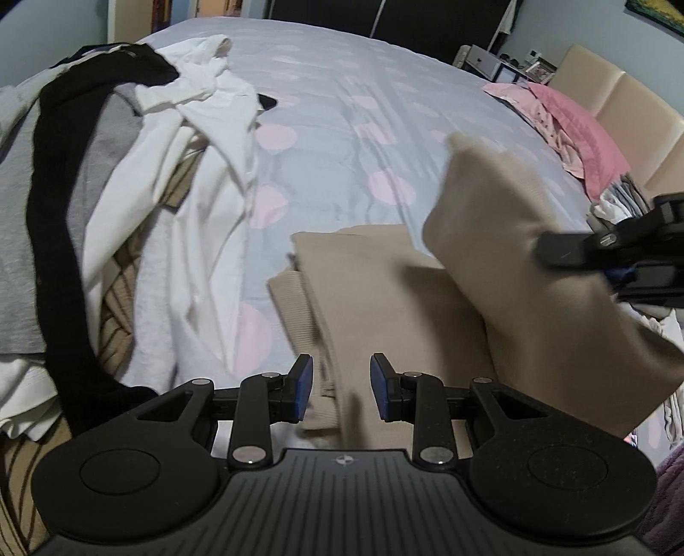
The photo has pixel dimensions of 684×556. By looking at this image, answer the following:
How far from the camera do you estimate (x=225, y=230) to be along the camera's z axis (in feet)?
0.86

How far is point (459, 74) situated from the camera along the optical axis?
1.14m

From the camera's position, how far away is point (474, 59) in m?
1.59

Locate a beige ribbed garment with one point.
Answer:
[384, 291]

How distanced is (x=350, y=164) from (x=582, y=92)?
65.32 inches

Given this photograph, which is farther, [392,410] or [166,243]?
[166,243]

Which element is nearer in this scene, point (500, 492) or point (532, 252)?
point (500, 492)

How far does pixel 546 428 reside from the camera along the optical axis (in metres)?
0.06

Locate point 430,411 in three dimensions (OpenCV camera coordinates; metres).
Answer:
(0.023, 0.034, 0.079)

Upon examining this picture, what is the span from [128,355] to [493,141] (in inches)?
32.27

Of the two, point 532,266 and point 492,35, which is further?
point 492,35

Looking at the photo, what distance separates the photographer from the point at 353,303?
0.23 m

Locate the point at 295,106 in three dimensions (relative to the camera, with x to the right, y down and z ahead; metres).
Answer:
(-0.082, -0.301, 0.477)

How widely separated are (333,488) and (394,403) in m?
0.05

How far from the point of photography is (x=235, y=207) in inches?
10.51

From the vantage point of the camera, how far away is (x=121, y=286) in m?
0.18

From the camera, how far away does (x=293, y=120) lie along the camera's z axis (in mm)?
443
